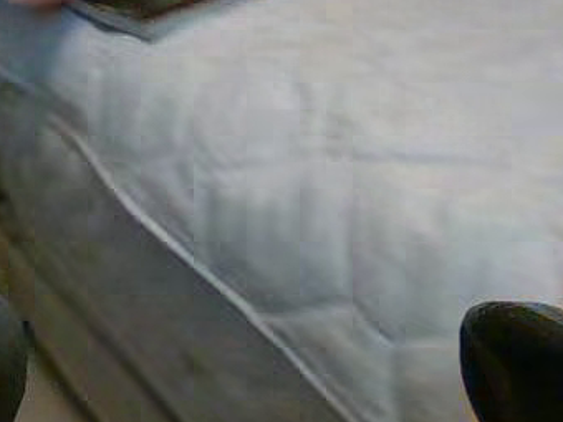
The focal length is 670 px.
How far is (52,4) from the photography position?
2.272ft

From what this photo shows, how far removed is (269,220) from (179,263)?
3.63 inches

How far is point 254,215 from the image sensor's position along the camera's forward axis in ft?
1.40

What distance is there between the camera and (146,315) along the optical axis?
56.1cm

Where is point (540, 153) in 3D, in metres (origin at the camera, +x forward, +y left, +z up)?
(0.406, -0.144, 0.031)

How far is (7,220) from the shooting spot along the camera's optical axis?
905 mm

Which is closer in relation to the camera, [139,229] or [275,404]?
[275,404]

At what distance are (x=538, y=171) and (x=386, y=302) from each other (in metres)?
0.12

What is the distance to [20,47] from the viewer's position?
0.69 m

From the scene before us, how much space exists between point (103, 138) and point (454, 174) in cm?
29.8

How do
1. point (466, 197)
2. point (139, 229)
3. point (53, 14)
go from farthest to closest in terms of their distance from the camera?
point (53, 14), point (139, 229), point (466, 197)

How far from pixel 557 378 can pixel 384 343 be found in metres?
0.27

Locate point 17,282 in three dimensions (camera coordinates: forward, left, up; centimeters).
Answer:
(96.3, 39.4, -10.6)

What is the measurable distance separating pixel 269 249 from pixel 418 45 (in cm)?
23.4

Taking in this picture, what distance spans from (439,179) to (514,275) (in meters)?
0.08

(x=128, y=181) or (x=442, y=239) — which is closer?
(x=442, y=239)

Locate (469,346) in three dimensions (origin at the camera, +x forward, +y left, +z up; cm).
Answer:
(10.6, -2.8, -2.1)

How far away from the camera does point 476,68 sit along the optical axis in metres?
0.51

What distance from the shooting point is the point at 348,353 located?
14.04 inches

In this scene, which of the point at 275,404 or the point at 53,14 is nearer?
the point at 275,404

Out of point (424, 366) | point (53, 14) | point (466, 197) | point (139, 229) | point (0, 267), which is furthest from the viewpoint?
point (0, 267)

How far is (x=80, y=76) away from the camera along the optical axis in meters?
0.60

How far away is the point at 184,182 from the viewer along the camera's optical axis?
47.6 centimetres
